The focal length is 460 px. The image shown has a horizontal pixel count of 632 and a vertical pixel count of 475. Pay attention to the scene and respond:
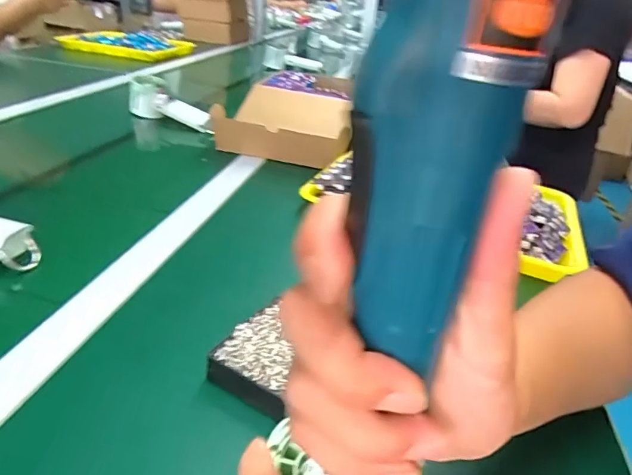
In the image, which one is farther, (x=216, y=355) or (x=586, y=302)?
(x=216, y=355)

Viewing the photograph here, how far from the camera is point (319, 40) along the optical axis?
192.4 centimetres

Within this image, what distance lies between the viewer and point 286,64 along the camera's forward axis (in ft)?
4.762

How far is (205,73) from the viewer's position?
1.691 m

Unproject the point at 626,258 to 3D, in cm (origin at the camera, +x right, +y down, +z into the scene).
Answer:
(21.6, 1.5, 32.1)

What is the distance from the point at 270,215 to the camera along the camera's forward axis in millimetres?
571

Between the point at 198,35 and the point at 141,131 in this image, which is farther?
the point at 198,35

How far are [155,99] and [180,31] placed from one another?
1227 millimetres

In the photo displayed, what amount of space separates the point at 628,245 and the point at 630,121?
64.02 inches

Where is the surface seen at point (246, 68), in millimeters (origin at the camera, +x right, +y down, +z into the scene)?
(-249, -604, 1656)

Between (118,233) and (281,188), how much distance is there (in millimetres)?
425

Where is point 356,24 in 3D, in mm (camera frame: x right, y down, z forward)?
(239, -1246, 2705)

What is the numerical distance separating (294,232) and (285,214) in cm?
2.7

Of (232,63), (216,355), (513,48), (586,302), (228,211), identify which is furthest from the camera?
(232,63)

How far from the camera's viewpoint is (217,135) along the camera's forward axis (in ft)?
2.378

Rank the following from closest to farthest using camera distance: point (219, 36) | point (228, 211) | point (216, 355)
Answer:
1. point (216, 355)
2. point (228, 211)
3. point (219, 36)

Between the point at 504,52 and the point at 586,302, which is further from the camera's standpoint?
the point at 586,302

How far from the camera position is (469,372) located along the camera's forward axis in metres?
0.151

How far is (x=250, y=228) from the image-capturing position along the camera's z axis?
0.549 metres

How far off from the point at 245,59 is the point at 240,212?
4.025ft

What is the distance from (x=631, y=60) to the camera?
2132mm

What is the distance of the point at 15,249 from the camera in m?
0.428

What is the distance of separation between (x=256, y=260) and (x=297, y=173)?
18.4 cm
